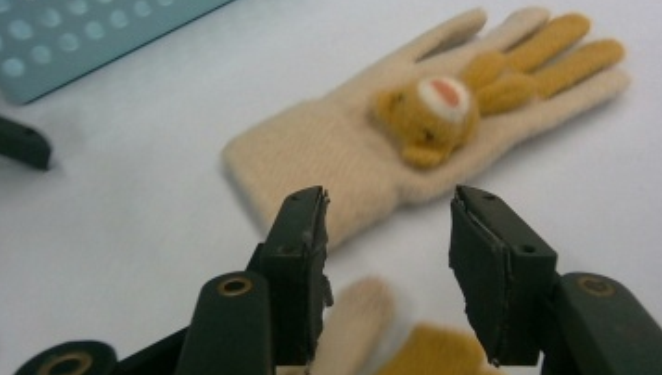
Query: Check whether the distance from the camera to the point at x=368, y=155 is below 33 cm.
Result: yes
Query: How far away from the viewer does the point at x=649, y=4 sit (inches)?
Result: 9.2 in
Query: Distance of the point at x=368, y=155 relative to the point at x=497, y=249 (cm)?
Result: 9.7 cm
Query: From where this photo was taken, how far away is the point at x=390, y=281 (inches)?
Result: 6.1 in
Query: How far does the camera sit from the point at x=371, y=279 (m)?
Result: 0.155 m
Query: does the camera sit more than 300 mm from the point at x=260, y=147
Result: no
